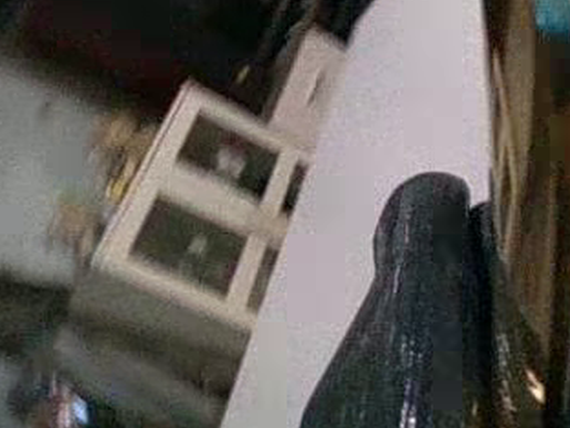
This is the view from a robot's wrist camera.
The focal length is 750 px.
depth reading for the surface at (490, 388) - 2.4 inches.
the surface at (411, 249) distance from viewpoint - 3.0 inches.
depth reading for the surface at (386, 240) - 3.3 inches.
the surface at (567, 374) depth estimate - 2.3 inches.
distance the surface at (539, 388) to the surface at (386, 240) - 1.2 inches.
